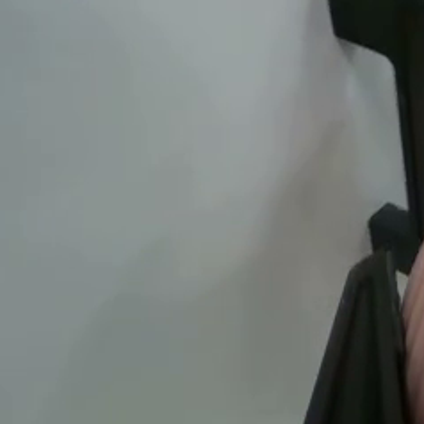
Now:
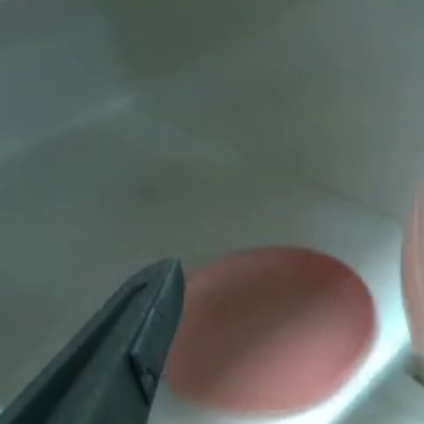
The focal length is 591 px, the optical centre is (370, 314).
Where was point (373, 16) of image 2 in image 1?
out of view
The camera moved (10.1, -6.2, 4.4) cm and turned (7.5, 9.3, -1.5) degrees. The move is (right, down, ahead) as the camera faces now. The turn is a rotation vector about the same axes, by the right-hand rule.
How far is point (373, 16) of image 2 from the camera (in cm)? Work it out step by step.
In image 1: out of view, so can't triangulate
Depth by eye: about 46.6 cm
